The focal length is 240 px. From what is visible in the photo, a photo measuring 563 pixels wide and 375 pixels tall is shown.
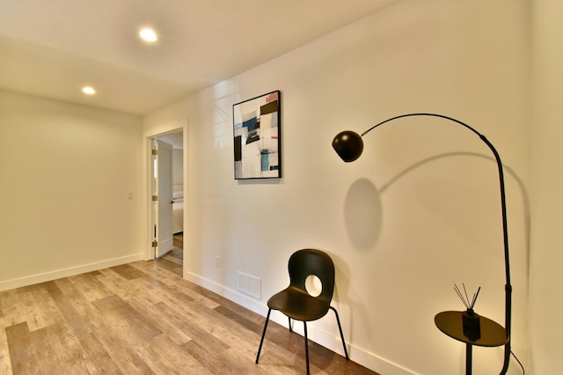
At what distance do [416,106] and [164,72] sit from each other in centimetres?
246

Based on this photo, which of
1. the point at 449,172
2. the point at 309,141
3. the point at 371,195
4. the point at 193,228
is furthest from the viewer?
the point at 193,228

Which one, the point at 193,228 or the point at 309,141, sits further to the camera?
the point at 193,228

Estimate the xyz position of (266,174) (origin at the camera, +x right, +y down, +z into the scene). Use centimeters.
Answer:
(-15, -12, 233)

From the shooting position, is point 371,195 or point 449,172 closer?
point 449,172

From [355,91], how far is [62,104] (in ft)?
13.4

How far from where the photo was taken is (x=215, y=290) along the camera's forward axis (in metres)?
2.95

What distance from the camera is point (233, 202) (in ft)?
8.90

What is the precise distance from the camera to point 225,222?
2.81 metres

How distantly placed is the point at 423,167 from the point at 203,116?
2.58 meters

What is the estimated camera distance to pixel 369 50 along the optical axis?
1.72 metres

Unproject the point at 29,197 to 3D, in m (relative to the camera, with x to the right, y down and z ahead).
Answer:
(-3.35, 0.13, 3.19)

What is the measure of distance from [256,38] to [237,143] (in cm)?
102

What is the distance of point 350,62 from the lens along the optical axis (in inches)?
71.2

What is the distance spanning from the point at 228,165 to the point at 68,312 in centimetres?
225

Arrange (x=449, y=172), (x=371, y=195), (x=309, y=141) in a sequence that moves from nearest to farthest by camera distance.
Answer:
(x=449, y=172)
(x=371, y=195)
(x=309, y=141)

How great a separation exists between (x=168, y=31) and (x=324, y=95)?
4.30 feet

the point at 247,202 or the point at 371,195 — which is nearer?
the point at 371,195

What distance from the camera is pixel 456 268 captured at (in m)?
1.40

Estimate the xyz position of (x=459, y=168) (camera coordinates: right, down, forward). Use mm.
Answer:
(1035, -110, 1393)

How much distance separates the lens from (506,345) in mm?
1066

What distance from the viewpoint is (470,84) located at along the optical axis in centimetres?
136

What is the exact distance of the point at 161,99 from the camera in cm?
341
